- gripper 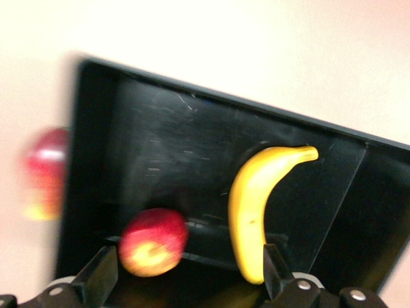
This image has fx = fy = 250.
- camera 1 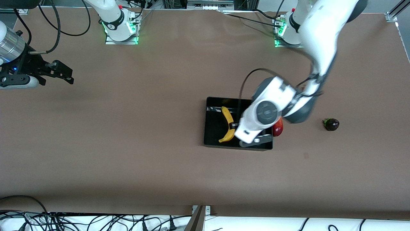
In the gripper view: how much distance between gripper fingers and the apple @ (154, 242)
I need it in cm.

11.2

